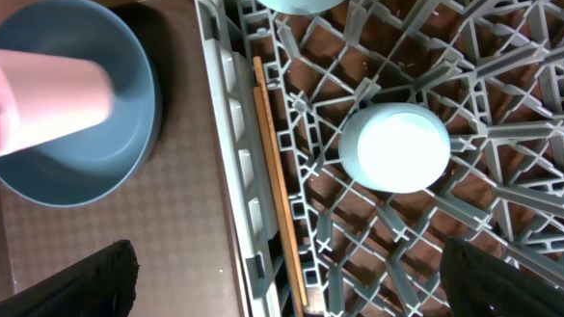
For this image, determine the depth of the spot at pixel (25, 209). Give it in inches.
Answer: Its depth is about 14.4 inches.
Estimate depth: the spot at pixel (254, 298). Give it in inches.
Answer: Estimated at 8.8 inches.
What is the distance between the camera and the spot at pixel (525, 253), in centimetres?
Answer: Estimated at 25.1 centimetres.
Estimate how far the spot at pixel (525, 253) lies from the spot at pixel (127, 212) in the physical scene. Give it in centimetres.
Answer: The distance is about 37.8 centimetres.
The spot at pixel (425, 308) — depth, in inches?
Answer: Roughly 11.6 inches from the viewpoint.
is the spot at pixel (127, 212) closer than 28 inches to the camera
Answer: Yes.
